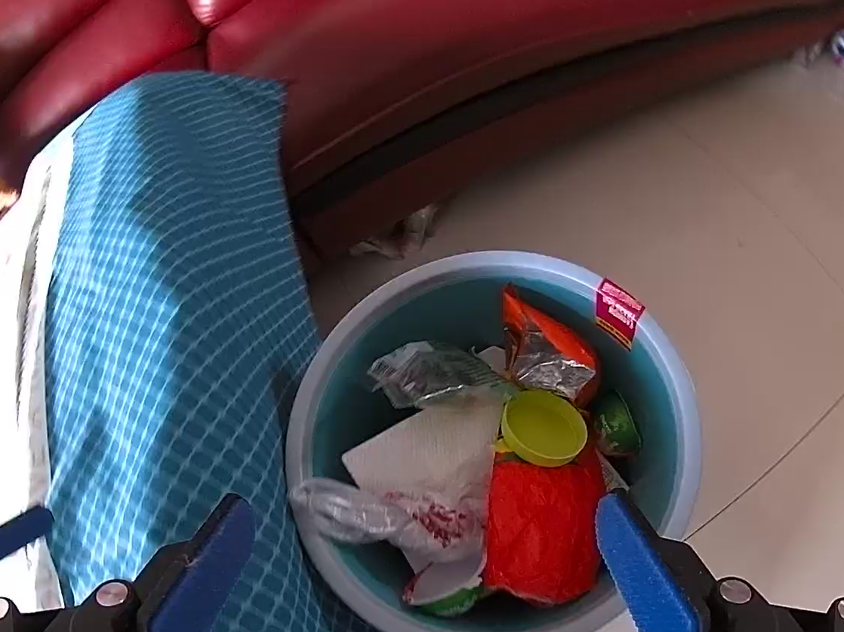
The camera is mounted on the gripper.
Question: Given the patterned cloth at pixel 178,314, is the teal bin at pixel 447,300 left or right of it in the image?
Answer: right

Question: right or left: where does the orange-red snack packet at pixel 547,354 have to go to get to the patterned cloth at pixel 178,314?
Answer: left

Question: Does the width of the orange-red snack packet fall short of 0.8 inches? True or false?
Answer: false

